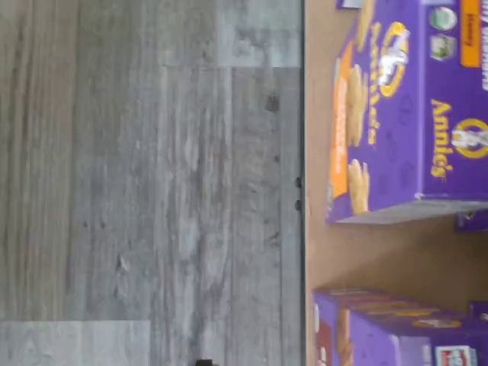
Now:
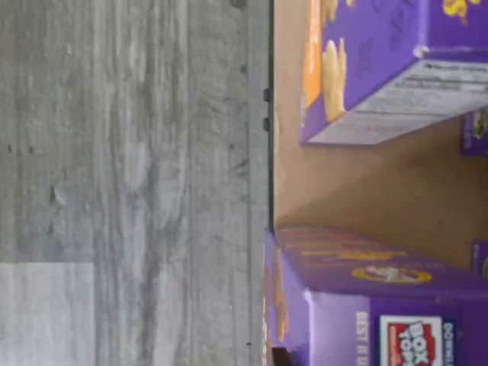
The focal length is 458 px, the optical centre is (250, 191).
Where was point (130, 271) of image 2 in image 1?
[181, 327]
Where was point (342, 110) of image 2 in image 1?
[367, 210]
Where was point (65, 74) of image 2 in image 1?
[133, 164]
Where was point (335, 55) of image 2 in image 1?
[359, 170]
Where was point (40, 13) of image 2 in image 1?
[115, 116]
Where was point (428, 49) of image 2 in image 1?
[423, 195]
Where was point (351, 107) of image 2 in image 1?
[373, 210]
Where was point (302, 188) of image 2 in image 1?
[329, 259]
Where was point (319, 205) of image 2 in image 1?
[343, 273]
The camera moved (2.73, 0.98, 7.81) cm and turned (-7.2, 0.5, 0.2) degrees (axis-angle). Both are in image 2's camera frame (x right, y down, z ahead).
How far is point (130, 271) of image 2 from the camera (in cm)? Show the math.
Match in image 1: (181, 327)
Lens distortion: small
Without the rotation = (181, 327) rotated by (7.2, -0.5, -0.2) degrees = (179, 267)
Parallax in x = 179 - 130 = 49 px
Pixels from centre = 179 - 250 = -71 px
Depth = (focal length · move right - pixels from centre · move ahead) / parallax = (458 · 2.73 - (-71) · 7.81) / 49 = (1250.34 - (-554.51)) / 49 = 1804.85 / 49 = 36.8 cm
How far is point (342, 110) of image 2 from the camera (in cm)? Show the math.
Match in image 1: (367, 210)
Lens distortion: small
Without the rotation = (367, 210) rotated by (7.2, -0.5, -0.2) degrees = (363, 152)
Parallax in y = 152 - 110 = 42 px
Pixels from centre = 152 - 191 = -39 px
Depth = (focal length · move down - pixels from centre · move ahead) / parallax = (458 · 0.98 - (-39) · 7.81) / 42 = (448.84 - (-304.59)) / 42 = 753.43 / 42 = 17.9 cm
